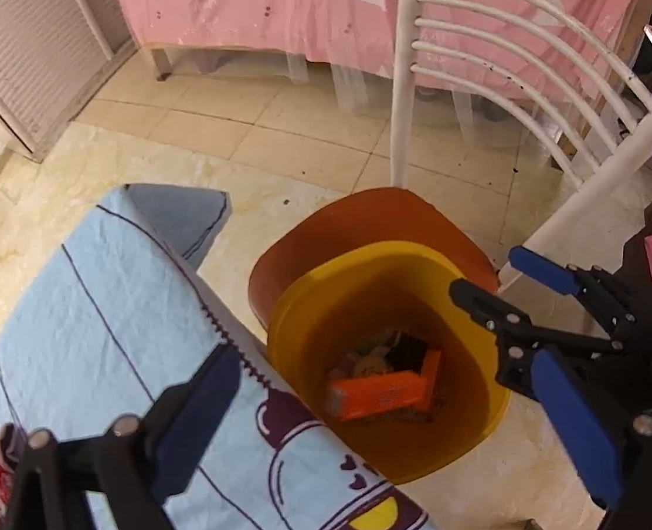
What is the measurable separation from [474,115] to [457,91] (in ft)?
0.376

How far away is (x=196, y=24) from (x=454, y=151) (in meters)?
1.155

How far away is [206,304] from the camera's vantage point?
0.832ft

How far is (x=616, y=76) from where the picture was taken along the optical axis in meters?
0.649

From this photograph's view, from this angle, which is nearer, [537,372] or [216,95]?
[537,372]

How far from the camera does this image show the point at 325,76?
138.2cm

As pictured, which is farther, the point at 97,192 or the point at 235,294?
the point at 97,192

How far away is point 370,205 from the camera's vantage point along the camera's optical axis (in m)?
0.644

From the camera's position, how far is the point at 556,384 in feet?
0.270

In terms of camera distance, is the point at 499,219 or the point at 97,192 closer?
the point at 499,219

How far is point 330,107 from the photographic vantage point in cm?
132.8

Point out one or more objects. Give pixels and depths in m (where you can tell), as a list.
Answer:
- orange box (380, 394)
- blue desk (104, 329): 0.250 m
- yellow bin (474, 411)

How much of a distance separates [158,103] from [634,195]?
2152 mm

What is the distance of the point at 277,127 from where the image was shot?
1321 millimetres

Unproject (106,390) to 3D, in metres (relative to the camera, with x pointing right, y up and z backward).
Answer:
(-0.174, -0.096, -0.231)

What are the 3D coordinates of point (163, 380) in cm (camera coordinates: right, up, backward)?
(-11.7, -8.0, -22.9)

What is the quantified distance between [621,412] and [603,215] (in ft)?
4.279

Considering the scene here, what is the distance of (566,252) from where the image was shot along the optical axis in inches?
37.74
